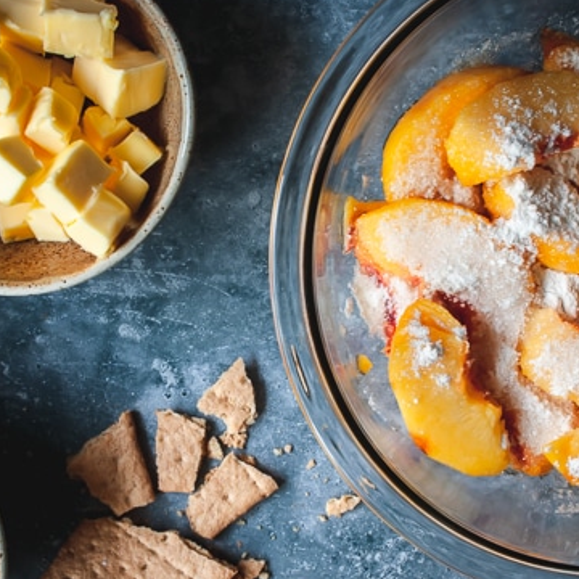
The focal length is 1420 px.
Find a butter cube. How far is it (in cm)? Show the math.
Location: (123, 79)
Edges: (73, 78), (164, 82)
Size in pixels = √((164 − 73)² + (82 − 78)²) = 91 px
Actual size ≈ 3.5 cm
Distance = focal length × actual size ÷ size in pixels = 1420 × 3.5 ÷ 91 = 54.6 cm
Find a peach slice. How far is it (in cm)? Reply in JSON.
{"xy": [533, 123], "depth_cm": 47.9}
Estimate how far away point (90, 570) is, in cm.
59.2
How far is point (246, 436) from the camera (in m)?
0.595
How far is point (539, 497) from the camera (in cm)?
53.8
